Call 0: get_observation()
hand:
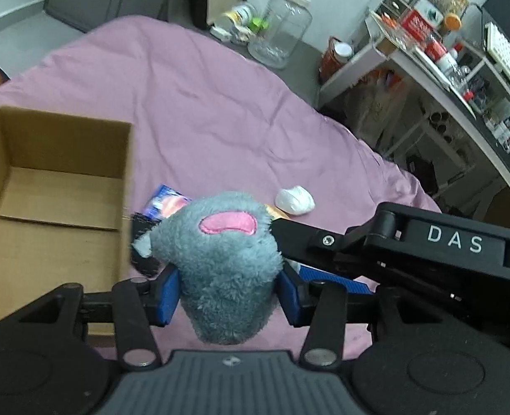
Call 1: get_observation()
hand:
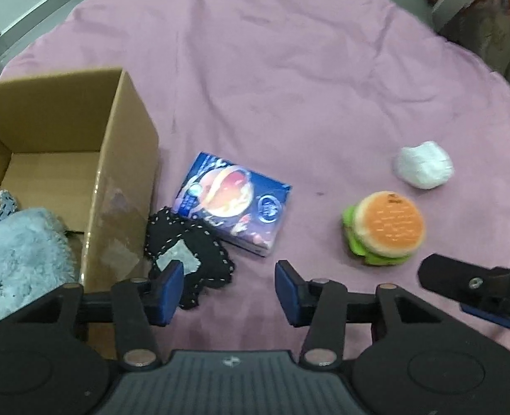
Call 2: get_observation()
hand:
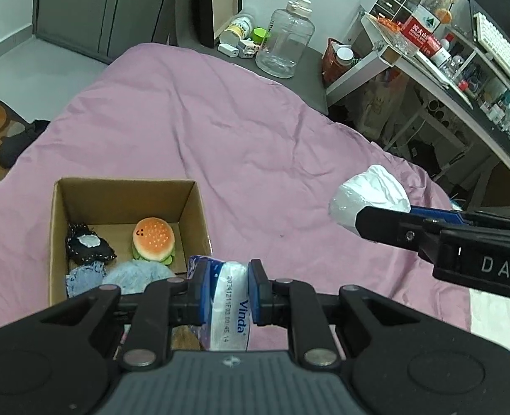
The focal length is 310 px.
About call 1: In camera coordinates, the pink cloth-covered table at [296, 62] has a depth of 0.292 meters.
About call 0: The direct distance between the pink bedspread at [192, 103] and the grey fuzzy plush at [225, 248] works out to 0.400 meters.
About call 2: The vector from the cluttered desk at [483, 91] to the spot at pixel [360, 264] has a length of 0.897 meters.
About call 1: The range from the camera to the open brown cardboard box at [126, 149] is 0.159 meters.
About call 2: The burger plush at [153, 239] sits 0.332 meters from the camera.
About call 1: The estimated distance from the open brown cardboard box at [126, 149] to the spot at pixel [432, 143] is 0.250 meters.
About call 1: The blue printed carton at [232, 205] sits 0.207 meters from the camera.
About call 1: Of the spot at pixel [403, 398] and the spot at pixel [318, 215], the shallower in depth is the spot at pixel [403, 398].
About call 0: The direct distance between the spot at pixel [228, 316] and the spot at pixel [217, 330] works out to 0.011 meters.
